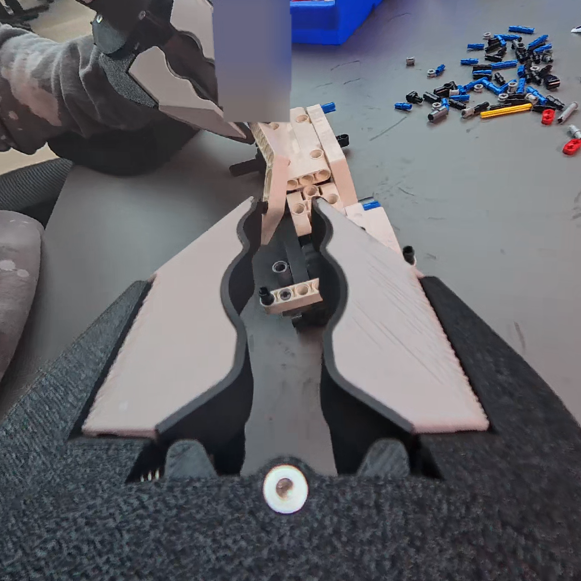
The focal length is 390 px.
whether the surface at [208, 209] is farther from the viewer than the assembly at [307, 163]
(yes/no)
Yes.
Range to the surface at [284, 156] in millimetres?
It's roughly 168mm from the lens.
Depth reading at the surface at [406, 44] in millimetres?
Somewhere near 399mm.
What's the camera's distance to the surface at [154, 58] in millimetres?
About 212mm from the camera.
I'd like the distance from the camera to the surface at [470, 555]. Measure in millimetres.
It's about 51mm away.
